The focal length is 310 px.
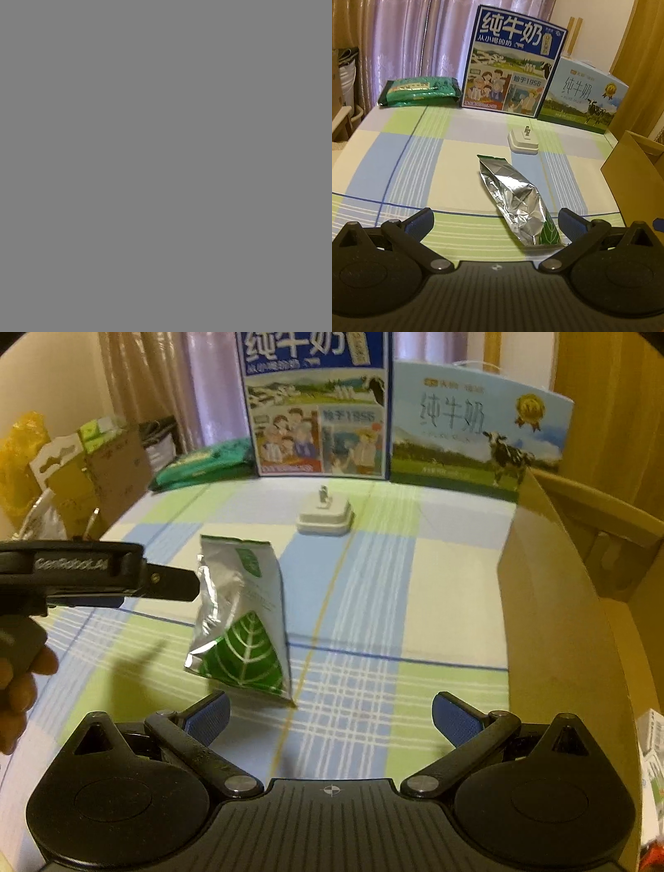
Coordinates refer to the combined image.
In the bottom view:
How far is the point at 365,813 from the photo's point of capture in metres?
0.049

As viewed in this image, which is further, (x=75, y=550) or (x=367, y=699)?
(x=367, y=699)

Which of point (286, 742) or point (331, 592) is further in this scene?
point (331, 592)

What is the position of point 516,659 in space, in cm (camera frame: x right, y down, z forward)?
(15.1, 3.2, 21.9)

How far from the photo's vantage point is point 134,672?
0.833 feet

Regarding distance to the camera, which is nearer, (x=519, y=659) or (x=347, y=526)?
(x=519, y=659)

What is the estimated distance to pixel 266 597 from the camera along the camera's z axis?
0.264 metres

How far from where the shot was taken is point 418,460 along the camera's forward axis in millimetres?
412

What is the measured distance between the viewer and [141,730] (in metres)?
0.077

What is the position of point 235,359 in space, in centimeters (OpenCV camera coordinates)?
(-42.9, -117.0, 98.4)

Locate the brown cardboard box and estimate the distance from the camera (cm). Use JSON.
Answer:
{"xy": [552, 631], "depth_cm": 15.8}

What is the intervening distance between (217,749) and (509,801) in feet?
0.690

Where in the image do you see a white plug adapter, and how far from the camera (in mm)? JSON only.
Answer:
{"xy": [325, 519], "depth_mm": 354}

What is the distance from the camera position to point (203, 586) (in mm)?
286

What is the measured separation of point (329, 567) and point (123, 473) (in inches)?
44.84

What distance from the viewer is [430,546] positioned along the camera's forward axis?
1.136 feet

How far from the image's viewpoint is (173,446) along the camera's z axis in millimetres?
1203

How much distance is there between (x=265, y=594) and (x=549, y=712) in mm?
234

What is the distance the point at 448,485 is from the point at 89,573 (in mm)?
475
